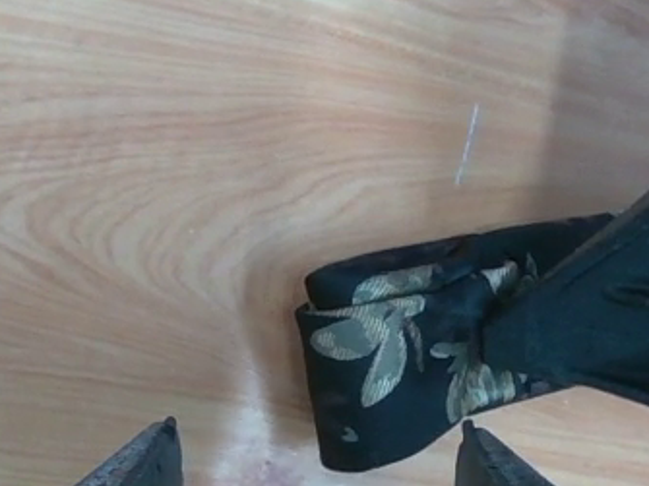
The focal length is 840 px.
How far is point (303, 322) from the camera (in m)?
0.189
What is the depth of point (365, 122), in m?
0.215
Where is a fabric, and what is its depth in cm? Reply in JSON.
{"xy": [405, 301], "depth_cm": 18.4}
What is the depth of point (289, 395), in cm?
21.0
